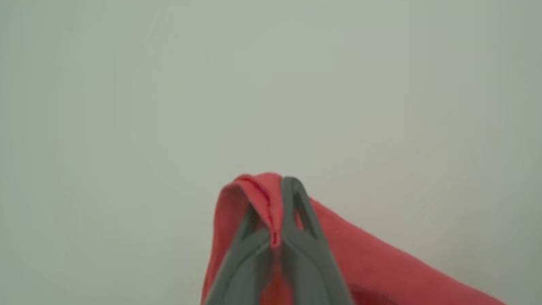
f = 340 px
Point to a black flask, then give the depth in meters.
can't see any black flask
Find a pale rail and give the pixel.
no pale rail in view
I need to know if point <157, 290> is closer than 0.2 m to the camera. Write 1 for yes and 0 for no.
0
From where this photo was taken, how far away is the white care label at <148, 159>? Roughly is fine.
can't see any white care label
